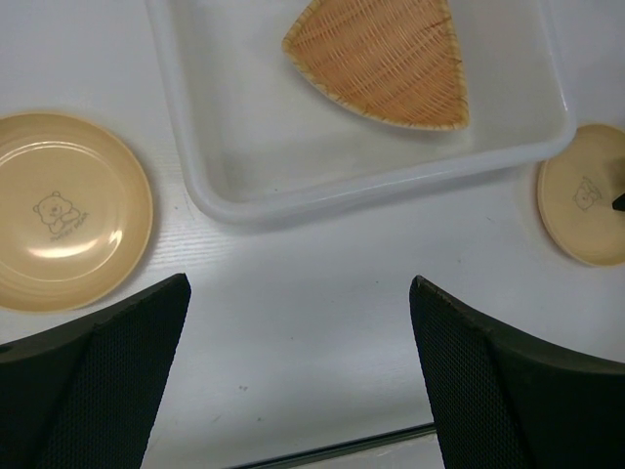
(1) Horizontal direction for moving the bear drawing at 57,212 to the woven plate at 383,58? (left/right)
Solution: Right
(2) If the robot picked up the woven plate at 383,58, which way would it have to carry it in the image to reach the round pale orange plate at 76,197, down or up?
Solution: Down
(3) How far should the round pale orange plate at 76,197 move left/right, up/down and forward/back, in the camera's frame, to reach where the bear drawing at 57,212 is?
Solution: 0.018 m left, 0.016 m down, 0.004 m back
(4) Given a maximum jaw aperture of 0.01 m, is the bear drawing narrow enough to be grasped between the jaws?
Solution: Nope
